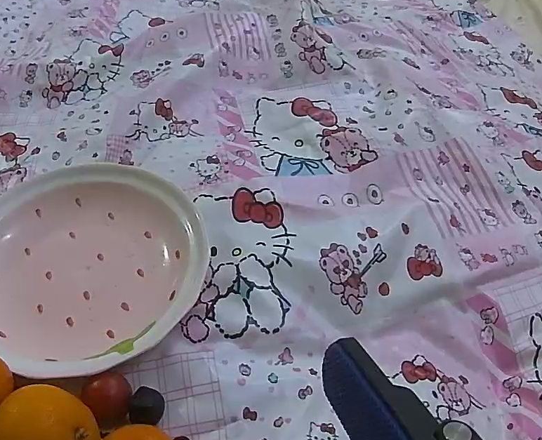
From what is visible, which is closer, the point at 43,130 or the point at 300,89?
the point at 43,130

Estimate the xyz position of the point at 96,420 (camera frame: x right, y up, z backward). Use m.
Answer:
(-0.092, -0.114, -0.211)

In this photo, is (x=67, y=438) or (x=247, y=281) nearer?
(x=67, y=438)

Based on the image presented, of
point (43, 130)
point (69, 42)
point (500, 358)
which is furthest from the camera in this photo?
point (69, 42)

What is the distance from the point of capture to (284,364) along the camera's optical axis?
10.47 inches

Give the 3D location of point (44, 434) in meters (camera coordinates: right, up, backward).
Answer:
(-0.104, -0.107, -0.171)

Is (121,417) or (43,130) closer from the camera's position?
(121,417)

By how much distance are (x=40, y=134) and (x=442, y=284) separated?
40.8 cm

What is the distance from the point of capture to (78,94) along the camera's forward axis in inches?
18.54

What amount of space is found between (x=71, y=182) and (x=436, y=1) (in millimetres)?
743

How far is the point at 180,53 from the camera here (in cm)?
51.0

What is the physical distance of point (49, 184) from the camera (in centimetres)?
33.9

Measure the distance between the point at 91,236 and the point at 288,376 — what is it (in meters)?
0.193

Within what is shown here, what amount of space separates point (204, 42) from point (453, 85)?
13.04 inches

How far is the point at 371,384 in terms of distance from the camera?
0.093 meters

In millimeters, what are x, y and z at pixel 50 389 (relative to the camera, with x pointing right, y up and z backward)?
(-111, -91, -193)

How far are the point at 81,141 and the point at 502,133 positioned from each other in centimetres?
45.3

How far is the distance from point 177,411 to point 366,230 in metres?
0.188

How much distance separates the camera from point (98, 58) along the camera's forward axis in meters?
0.485

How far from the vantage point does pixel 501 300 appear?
291 mm

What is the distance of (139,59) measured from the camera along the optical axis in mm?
511

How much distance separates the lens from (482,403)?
0.799 ft

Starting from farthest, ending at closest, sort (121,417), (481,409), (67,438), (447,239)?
(447,239) → (481,409) → (121,417) → (67,438)
